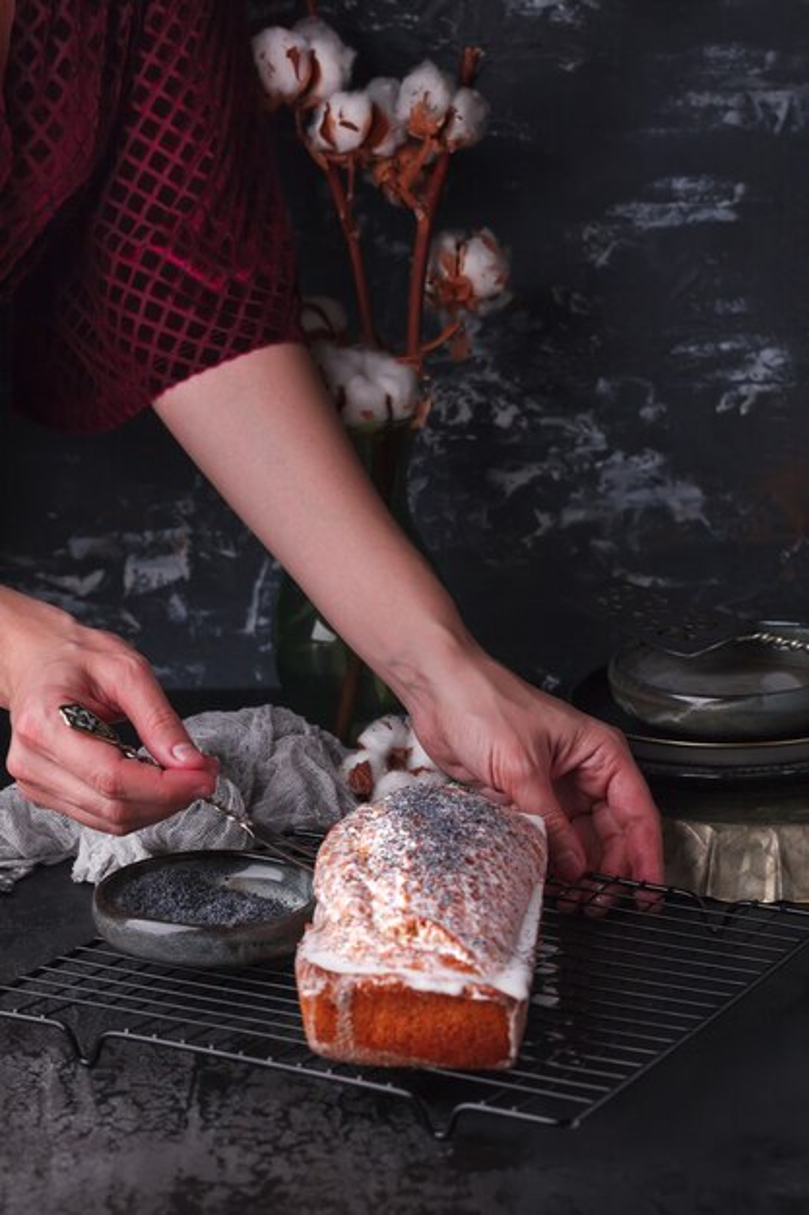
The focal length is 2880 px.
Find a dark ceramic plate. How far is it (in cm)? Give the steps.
Pixel: (204, 909)
Edges: (94, 911), (313, 905)
Span in pixels = sqrt((313 - 94)**2 + (911 - 905)**2) = 219 px
Physical span ~ 11.1 cm
Depth = focal length * physical span / span in pixels = 2880 * 11.1 / 219 = 146.0 cm
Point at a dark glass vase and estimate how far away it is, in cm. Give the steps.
Pixel: (317, 643)
Edges: (313, 721), (390, 426)
Span in pixels = sqrt((390 - 313)**2 + (721 - 426)**2) = 305 px
Physical span ~ 19.8 cm
Depth = focal length * physical span / span in pixels = 2880 * 19.8 / 305 = 187.0 cm
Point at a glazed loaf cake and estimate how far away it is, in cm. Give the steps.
Pixel: (423, 932)
Edges: (383, 1064), (466, 790)
Span in pixels = sqrt((466 - 383)**2 + (1064 - 790)**2) = 286 px
Physical span ~ 13.2 cm
Depth = focal length * physical span / span in pixels = 2880 * 13.2 / 286 = 132.9 cm
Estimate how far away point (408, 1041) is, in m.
1.314
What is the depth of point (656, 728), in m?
1.612
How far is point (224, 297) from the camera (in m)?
1.691
